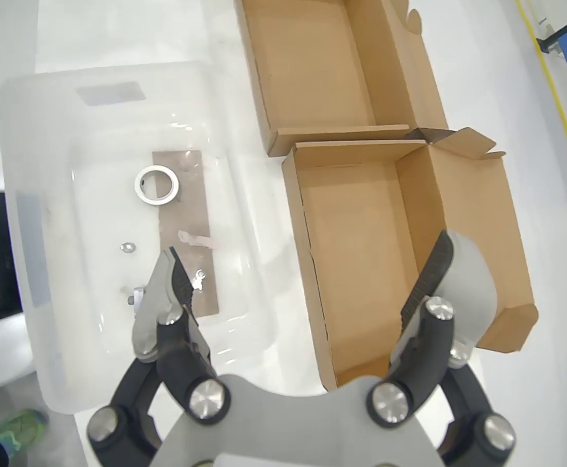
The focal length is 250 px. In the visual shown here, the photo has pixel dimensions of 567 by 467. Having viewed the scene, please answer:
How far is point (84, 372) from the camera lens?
272mm

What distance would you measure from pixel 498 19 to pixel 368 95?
259.4 cm

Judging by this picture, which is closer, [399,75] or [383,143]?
[383,143]

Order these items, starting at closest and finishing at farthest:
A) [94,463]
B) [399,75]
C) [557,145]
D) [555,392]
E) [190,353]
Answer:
[190,353] < [94,463] < [399,75] < [555,392] < [557,145]

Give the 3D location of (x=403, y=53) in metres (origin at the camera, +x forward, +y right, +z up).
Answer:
(0.387, 0.201, 0.300)

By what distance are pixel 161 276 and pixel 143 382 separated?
3.8cm

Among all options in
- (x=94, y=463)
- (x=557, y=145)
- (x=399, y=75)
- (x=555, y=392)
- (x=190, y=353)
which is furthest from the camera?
(x=557, y=145)

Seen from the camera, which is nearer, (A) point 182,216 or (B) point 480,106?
(A) point 182,216

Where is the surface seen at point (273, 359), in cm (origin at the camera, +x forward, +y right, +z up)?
(33.1, -1.0, -17.0)

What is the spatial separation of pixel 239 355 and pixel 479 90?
2224 millimetres

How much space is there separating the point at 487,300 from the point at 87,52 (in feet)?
1.561

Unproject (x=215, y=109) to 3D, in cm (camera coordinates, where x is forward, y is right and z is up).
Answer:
(35.2, -9.3, 17.8)

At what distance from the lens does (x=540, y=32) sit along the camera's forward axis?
194.0 cm

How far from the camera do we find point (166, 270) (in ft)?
0.335

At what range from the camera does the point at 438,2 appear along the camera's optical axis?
1.583 m

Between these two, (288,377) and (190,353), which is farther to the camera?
(288,377)

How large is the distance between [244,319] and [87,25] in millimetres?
448

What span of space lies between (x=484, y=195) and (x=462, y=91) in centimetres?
162.8

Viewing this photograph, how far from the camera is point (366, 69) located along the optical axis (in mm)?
417

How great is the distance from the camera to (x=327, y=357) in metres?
0.287

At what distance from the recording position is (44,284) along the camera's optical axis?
0.272 metres

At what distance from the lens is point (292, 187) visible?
32.0 centimetres

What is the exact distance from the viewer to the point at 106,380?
0.277 m
